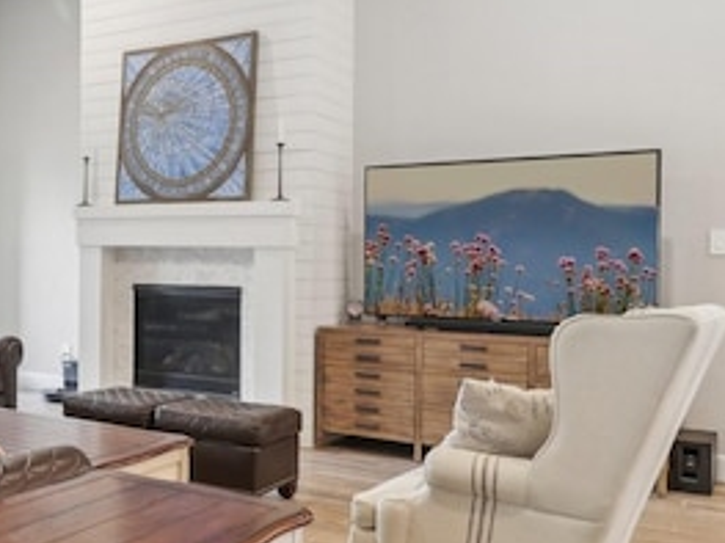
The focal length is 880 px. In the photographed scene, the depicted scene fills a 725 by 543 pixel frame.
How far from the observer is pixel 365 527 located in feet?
8.22

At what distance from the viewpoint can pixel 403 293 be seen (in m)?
5.51

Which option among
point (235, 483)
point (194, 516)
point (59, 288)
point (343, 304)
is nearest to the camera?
point (194, 516)

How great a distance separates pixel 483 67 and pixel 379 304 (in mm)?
1536

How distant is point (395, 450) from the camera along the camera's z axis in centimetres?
542

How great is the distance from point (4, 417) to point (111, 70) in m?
3.40

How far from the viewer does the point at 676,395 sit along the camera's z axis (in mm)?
2281

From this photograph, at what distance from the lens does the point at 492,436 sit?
2.45 meters

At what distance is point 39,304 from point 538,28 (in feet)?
14.4

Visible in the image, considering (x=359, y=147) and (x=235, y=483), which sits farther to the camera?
(x=359, y=147)

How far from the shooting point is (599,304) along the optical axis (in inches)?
197

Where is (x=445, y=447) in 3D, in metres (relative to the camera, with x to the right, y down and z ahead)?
(0.21, 0.49, 2.48)

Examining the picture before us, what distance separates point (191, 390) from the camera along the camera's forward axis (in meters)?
5.79

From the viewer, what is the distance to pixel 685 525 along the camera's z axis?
413 cm

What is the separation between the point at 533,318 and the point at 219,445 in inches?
85.1

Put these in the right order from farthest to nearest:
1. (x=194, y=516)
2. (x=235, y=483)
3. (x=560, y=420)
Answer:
1. (x=235, y=483)
2. (x=560, y=420)
3. (x=194, y=516)

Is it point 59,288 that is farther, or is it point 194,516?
point 59,288

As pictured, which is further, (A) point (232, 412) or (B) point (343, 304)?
(B) point (343, 304)

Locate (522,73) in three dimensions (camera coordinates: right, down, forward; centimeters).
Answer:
(88, -114, 549)

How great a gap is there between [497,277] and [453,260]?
0.90 feet

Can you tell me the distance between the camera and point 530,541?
2.31 meters

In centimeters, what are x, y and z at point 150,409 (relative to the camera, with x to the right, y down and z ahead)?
(-97, 63, 388)

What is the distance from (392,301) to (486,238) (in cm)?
67
